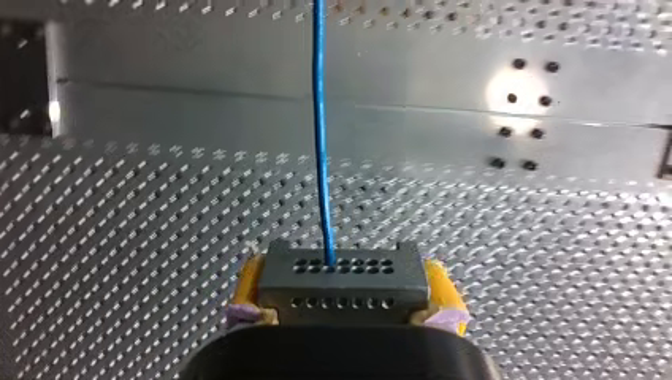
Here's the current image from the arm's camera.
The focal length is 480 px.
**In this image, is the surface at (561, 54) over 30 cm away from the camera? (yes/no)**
yes

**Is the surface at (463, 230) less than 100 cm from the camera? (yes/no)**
yes

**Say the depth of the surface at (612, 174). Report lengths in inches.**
18.1 in

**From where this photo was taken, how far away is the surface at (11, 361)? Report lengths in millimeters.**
514 mm

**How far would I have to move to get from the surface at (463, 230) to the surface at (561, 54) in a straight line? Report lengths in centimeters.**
18.3 cm

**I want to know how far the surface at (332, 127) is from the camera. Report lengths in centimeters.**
44.3 cm

